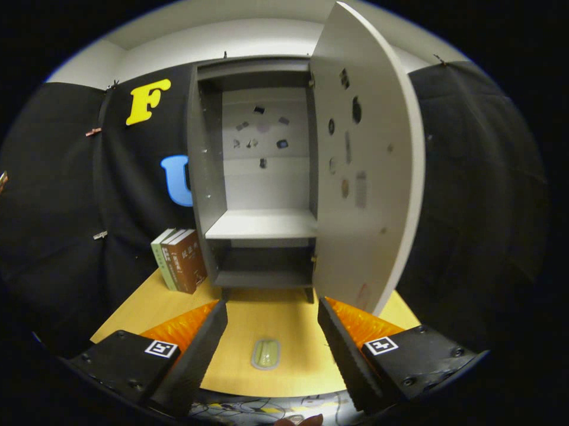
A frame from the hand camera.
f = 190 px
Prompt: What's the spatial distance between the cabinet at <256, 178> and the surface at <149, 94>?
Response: Around 0.801 m.

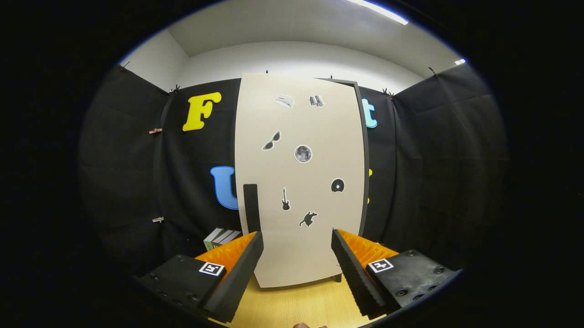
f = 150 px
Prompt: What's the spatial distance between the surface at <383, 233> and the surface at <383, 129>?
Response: Around 1.130 m.

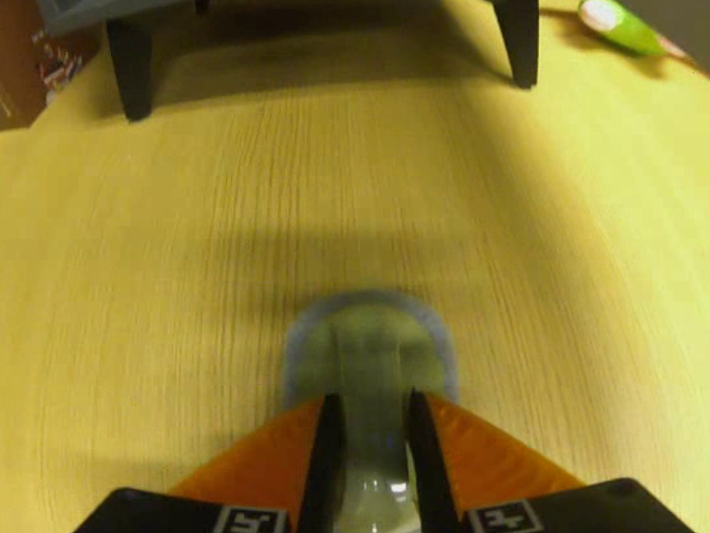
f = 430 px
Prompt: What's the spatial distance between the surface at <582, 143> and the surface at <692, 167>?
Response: Around 0.102 m.

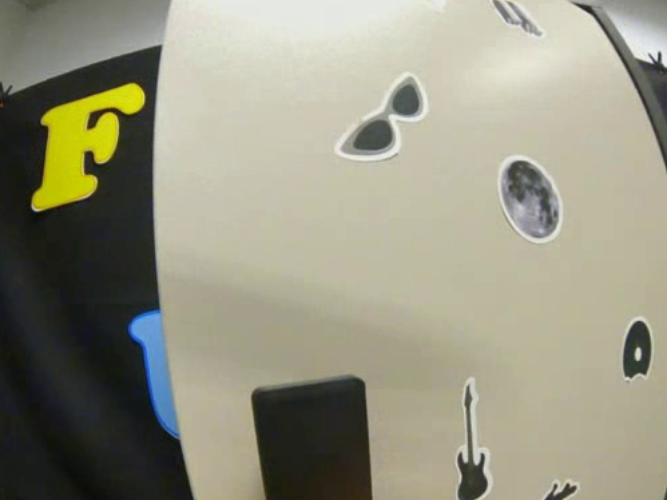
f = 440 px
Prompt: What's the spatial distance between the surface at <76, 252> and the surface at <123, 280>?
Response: Around 0.134 m.

